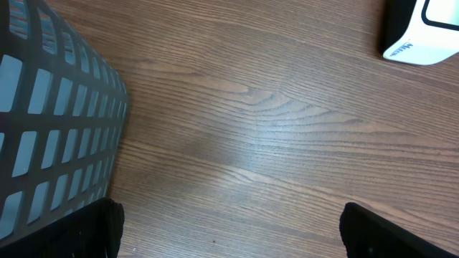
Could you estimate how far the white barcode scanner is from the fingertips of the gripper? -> 0.368 m
